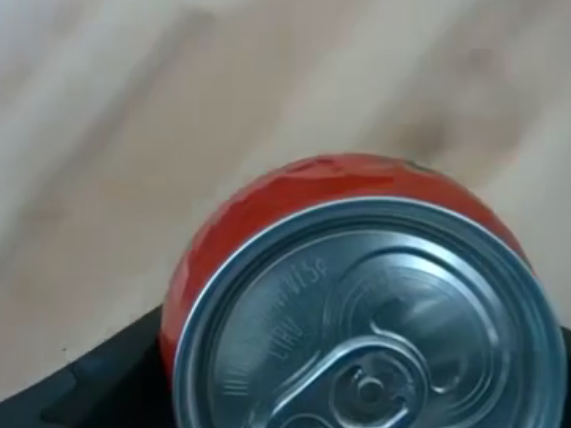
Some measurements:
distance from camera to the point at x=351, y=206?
75 mm
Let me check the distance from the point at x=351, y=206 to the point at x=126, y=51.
173 mm
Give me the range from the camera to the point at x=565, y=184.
214 mm
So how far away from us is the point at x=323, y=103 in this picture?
216 mm
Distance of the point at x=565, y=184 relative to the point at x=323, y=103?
109 mm
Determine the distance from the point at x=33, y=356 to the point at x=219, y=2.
170 mm
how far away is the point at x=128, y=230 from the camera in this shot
217 mm
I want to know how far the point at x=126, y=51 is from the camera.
216 mm
